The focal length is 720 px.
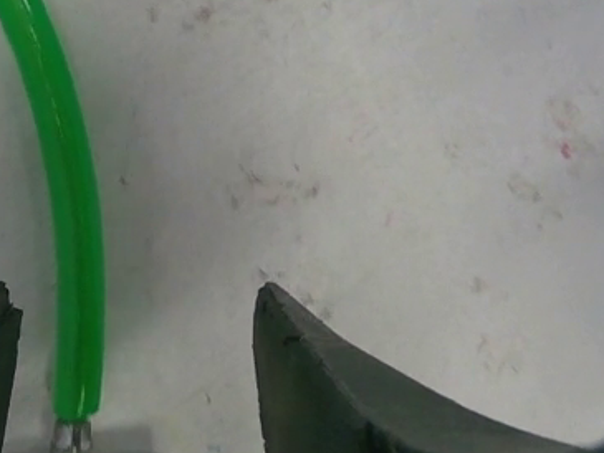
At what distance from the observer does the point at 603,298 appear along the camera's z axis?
0.275 metres

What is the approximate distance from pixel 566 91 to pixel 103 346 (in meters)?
0.169

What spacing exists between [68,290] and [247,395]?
0.066m

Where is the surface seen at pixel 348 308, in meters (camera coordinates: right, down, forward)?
(0.013, 0.025, 0.227)

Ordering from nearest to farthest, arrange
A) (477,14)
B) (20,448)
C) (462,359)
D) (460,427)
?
1. (460,427)
2. (20,448)
3. (477,14)
4. (462,359)

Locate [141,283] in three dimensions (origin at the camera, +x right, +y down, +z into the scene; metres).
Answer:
(-0.045, 0.016, 0.194)

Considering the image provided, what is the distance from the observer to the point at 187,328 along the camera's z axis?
20.3 centimetres

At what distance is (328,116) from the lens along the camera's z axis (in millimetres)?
213

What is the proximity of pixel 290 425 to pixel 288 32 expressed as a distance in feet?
0.414

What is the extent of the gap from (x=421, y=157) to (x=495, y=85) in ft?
0.112

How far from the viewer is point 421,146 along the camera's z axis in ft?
0.753

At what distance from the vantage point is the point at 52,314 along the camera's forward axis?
0.603ft

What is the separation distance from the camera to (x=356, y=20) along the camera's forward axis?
21.2cm

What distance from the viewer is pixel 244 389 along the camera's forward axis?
8.46 inches

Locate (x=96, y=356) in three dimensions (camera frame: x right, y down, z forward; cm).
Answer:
(-5.4, 3.5, 18.5)

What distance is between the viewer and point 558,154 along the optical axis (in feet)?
0.836

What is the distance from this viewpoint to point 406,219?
0.231 m

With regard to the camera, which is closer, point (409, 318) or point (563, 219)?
point (409, 318)

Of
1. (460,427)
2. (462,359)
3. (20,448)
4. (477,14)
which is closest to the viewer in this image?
(460,427)

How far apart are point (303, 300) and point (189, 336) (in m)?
0.037

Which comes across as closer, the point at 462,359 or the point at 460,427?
the point at 460,427

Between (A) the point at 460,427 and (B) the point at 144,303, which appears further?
(B) the point at 144,303

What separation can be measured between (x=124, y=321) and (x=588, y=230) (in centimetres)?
16.3
